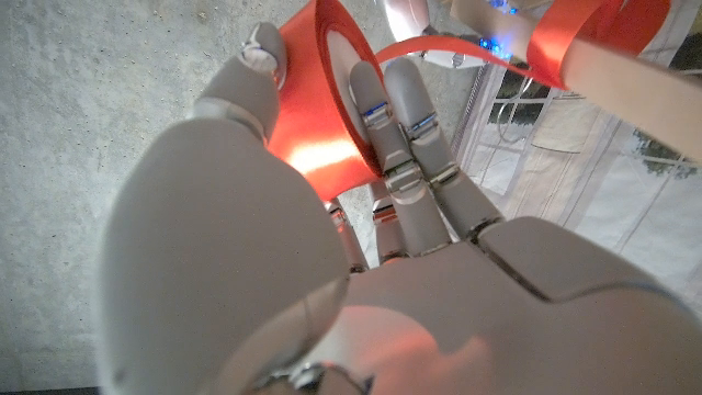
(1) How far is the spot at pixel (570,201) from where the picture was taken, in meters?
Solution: 0.52 m
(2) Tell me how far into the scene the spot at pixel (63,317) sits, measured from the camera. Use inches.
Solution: 33 in
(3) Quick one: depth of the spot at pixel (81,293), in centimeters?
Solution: 83 cm
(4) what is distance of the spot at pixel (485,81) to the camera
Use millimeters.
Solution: 797 mm
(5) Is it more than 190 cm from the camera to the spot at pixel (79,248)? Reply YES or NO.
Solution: NO
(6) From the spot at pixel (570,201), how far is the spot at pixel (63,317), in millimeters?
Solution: 1530 mm
